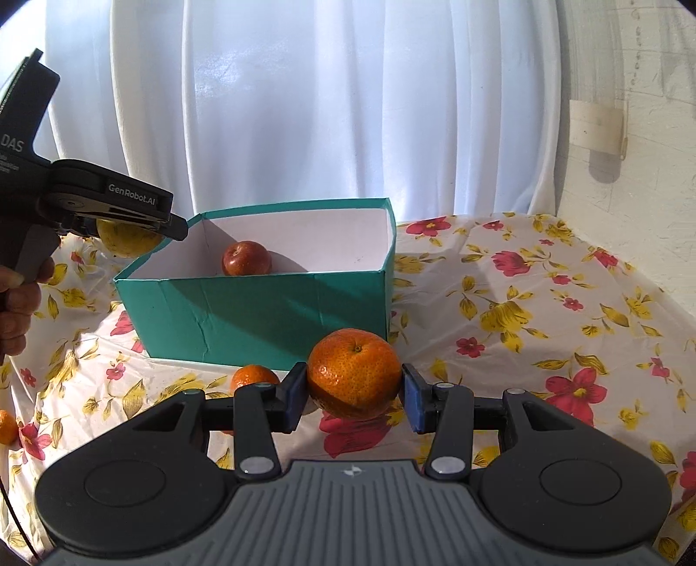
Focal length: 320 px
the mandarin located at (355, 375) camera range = 0.118 meters.
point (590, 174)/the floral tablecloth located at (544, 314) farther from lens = Point (590, 174).
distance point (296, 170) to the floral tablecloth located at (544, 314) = 0.458 meters.
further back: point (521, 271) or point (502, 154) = Point (502, 154).
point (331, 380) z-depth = 0.119 meters.
